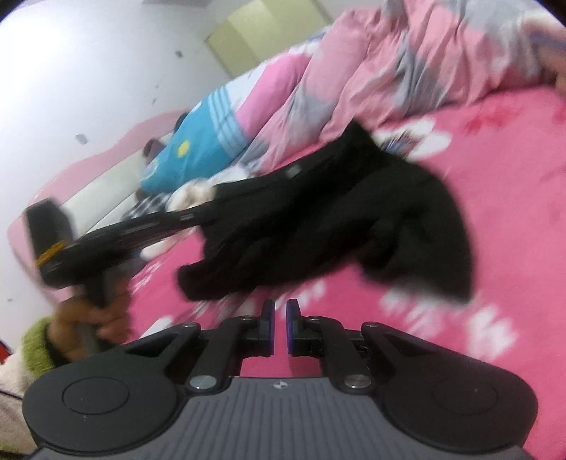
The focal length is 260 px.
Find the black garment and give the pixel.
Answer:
[336, 219]

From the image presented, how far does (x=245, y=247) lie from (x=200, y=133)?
723 millimetres

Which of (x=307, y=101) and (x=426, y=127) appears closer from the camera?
(x=426, y=127)

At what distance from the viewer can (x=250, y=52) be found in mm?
1837

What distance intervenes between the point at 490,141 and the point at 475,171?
93mm

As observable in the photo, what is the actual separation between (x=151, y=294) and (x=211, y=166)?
49.2 centimetres

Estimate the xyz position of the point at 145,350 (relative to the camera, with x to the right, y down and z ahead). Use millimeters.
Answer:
(-42, 33, 70)

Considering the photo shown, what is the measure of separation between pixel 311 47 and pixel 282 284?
31.84 inches

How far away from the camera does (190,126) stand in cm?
83.2

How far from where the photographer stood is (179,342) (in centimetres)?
7.4

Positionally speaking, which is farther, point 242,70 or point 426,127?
point 242,70

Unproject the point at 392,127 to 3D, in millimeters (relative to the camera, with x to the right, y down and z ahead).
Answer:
(232, -245, 483)

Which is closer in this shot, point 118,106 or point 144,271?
point 144,271

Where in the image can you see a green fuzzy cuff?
(35, 340)

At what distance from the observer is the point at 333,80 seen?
0.61 metres

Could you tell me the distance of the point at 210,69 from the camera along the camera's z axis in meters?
1.91

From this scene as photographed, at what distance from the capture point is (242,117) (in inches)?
29.58

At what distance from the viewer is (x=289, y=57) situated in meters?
0.70

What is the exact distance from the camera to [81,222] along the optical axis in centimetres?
96.9
